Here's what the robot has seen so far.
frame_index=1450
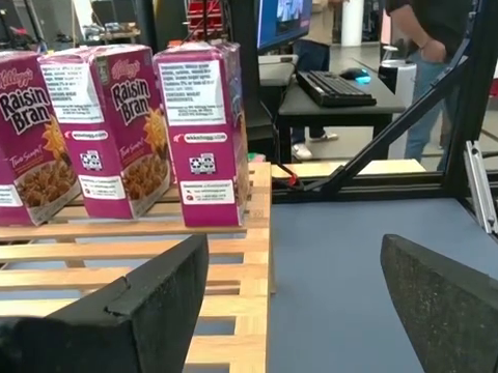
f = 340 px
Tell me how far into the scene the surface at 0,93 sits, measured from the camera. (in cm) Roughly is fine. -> It's 24 cm away.
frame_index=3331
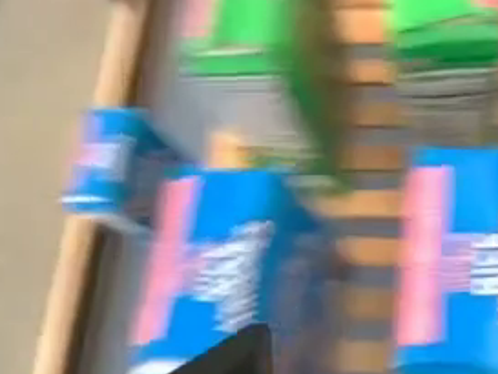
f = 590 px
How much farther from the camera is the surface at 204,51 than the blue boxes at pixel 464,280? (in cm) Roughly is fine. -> 6 cm more distance.
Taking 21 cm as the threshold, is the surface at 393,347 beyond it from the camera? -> yes
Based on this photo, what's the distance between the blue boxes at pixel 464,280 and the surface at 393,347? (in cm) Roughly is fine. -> That's roughly 13 cm.
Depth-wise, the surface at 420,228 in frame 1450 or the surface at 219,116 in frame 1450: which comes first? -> That's the surface at 219,116 in frame 1450.
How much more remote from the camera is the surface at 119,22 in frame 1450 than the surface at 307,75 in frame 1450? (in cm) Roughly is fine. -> Looks like 405 cm.
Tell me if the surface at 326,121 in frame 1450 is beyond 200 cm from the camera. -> no
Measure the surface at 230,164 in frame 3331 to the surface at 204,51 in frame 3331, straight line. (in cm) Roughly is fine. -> Looks like 13 cm.
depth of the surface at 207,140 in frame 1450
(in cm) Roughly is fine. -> About 22 cm.
